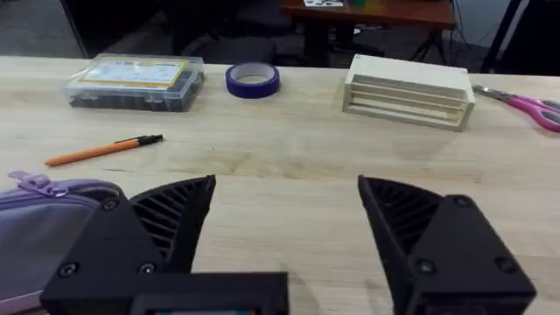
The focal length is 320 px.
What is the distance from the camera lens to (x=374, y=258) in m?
0.322

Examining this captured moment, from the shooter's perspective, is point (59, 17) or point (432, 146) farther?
point (59, 17)

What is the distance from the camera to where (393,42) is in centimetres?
289.2

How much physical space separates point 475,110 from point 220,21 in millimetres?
1820

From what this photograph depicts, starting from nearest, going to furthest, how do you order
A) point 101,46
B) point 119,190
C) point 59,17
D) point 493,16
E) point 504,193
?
point 119,190
point 504,193
point 101,46
point 493,16
point 59,17

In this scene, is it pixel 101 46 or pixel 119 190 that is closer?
pixel 119 190

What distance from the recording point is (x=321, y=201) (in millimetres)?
377

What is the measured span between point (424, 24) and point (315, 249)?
46.60 inches

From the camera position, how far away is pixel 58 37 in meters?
3.070

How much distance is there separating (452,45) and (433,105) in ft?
9.840

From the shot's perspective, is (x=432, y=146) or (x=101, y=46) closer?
(x=432, y=146)

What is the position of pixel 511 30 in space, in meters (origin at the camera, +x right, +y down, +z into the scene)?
(1.905, -1.029, 2.678)

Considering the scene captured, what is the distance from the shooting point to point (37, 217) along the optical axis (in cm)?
24.7

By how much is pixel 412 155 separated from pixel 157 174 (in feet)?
1.122

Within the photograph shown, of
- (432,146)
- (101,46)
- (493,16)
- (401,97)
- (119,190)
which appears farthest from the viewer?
(493,16)

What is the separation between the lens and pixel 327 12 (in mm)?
1285

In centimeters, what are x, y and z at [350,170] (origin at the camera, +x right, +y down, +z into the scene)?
(8.7, 2.3, 41.8)

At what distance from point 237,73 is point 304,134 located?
194 millimetres

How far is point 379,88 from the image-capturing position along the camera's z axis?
496mm

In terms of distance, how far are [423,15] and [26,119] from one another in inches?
51.59

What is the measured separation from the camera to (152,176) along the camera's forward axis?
15.96 inches

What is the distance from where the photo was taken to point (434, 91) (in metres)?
0.485

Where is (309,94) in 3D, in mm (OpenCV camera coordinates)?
(45, -104, 565)
